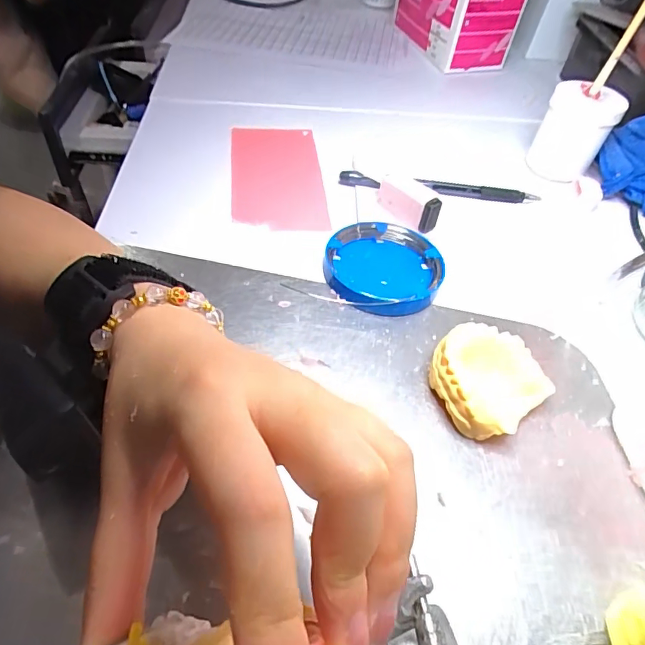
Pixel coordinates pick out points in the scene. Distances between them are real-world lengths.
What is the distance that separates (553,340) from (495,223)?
0.471 feet

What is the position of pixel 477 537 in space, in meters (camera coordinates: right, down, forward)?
(0.070, 0.097, 0.222)

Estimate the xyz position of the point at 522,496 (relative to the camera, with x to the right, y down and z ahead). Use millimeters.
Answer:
(96, 84, 237)

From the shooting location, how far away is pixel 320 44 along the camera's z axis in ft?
2.228

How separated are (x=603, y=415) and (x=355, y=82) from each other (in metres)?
0.488

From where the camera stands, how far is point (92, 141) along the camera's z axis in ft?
2.196

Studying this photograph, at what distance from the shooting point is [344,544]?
0.109 m

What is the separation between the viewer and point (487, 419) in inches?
9.48

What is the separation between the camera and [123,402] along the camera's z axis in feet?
0.484

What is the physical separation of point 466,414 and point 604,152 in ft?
1.039

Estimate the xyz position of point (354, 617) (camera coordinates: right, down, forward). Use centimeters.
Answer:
(0.7, 6.8, 11.2)

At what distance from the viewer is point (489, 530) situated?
224 mm

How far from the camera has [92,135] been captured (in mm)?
674

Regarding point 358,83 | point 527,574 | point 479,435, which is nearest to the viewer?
point 527,574

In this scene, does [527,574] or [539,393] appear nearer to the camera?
[527,574]

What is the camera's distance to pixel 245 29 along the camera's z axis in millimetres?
613

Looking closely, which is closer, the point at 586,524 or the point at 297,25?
the point at 586,524

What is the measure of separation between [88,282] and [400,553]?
0.522 feet

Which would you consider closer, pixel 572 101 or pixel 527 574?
pixel 527 574

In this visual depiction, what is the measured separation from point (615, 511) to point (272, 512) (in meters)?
0.212

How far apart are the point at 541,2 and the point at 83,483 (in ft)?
2.219

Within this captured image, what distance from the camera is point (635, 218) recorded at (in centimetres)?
40.9

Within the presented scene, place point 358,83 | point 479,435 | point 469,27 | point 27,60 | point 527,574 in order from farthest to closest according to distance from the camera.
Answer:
point 27,60
point 358,83
point 469,27
point 479,435
point 527,574
